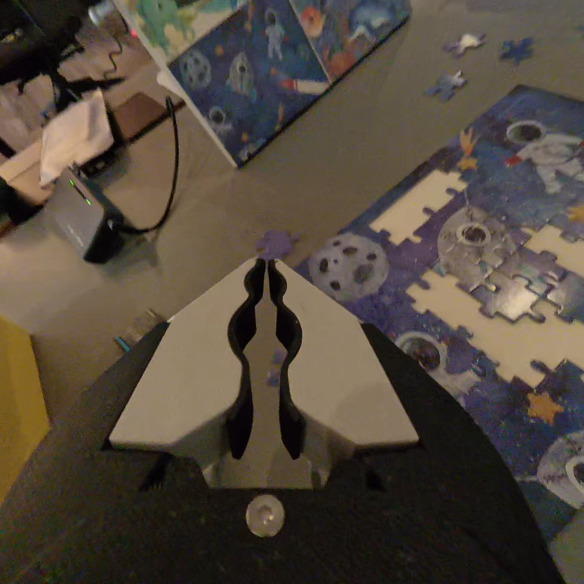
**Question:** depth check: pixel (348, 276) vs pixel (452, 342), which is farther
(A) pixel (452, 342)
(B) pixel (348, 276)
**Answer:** B

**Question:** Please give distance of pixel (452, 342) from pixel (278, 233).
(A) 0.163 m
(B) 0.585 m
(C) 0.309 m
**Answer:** A

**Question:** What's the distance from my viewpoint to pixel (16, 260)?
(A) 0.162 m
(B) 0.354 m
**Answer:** B

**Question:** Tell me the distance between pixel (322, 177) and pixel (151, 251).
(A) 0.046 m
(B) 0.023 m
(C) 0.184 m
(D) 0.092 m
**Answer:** C

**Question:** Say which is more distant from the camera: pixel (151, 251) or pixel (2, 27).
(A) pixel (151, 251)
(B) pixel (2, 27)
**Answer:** B

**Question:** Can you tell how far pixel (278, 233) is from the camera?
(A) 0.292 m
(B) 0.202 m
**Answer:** A

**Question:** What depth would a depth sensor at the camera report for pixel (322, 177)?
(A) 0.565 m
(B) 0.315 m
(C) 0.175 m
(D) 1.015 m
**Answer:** B

